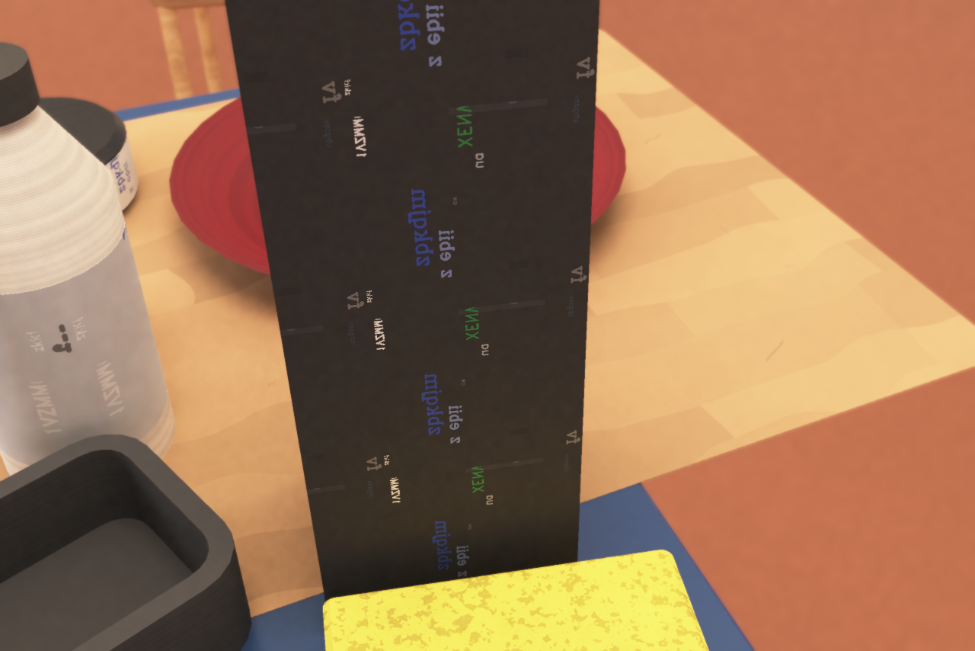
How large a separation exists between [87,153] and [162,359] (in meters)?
0.115

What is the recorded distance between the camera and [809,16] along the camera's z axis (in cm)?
276.8

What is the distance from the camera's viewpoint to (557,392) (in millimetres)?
301

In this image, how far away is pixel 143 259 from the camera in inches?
19.76

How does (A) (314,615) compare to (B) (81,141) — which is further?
(B) (81,141)

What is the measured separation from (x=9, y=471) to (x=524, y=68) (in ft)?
0.824

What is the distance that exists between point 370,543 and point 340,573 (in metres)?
0.014

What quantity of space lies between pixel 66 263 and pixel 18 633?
0.362 feet

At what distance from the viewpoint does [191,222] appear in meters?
0.479

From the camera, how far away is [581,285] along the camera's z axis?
281 millimetres

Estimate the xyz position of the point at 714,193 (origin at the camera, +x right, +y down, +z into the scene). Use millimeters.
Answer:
(104, -61, 534)

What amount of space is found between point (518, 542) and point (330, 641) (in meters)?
0.062

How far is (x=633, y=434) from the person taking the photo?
0.410 meters

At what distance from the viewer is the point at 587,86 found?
24.9cm

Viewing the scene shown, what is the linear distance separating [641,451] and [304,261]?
179 millimetres

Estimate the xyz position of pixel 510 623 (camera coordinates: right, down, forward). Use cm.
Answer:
(0.6, 7.8, 30.6)

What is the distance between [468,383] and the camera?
294 mm

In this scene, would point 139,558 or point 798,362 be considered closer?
point 139,558

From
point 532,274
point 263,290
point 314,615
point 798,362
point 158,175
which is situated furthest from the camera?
point 158,175

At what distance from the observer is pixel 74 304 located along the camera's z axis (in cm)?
34.9

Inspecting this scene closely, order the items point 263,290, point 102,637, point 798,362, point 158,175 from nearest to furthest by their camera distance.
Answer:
point 102,637 → point 798,362 → point 263,290 → point 158,175

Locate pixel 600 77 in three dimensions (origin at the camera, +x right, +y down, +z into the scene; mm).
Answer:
(61, -134, 629)
